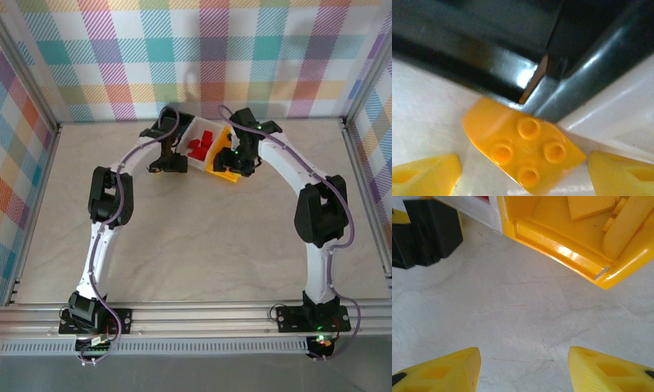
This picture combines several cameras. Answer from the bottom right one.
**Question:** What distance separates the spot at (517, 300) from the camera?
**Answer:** 0.222 m

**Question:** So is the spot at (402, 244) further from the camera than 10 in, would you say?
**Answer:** No

